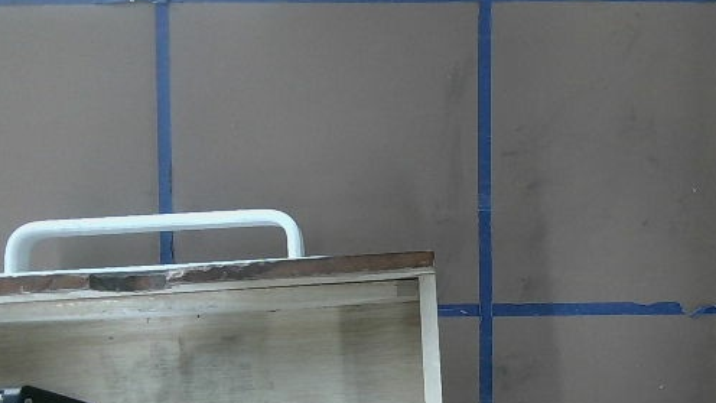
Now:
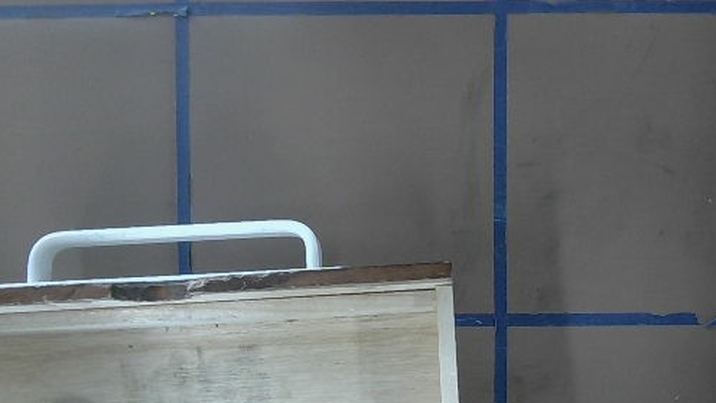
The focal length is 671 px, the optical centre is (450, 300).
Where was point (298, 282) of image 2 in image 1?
[279, 271]
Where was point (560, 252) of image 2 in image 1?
[545, 241]
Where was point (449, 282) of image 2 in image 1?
[432, 271]
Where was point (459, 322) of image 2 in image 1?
[444, 312]
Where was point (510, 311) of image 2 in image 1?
[495, 301]
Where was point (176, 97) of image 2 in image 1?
[157, 85]
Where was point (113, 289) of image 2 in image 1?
[91, 279]
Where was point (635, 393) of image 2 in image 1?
[620, 382]
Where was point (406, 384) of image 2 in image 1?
[389, 375]
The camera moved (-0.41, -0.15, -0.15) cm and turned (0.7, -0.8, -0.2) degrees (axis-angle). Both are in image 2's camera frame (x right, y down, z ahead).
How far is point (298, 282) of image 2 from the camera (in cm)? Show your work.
Same point in image 1: (279, 271)
Lens distortion: small
Without the rotation = (279, 271) rotated by (-0.7, 0.8, 0.2) degrees = (289, 279)
Parallax in x = 289 - 298 = -9 px, too small to triangulate
Depth ~ 34.6 cm
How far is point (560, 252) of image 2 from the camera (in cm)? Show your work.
Same point in image 1: (545, 241)
Lens distortion: small
Without the rotation = (545, 241) rotated by (-0.7, 0.8, 0.2) degrees = (555, 249)
Parallax in x = 555 - 560 = -5 px, too small to triangulate
Depth ~ 51.6 cm
